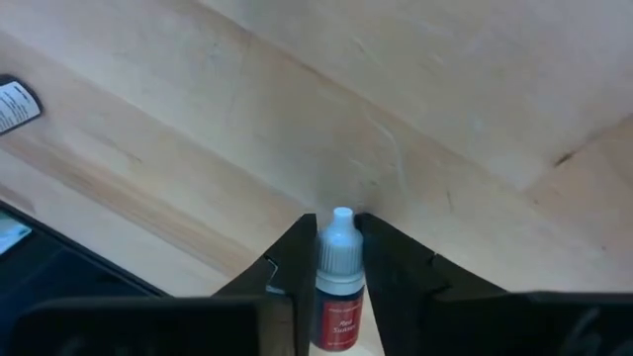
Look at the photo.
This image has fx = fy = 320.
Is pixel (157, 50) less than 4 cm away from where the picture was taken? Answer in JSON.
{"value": false}
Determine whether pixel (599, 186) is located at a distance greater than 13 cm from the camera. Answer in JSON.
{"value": false}
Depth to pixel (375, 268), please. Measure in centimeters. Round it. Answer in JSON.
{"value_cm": 9}
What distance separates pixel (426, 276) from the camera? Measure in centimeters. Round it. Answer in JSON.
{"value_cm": 7}
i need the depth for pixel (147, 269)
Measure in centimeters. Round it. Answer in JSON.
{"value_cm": 17}
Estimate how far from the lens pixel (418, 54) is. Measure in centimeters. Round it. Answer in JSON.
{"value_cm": 6}
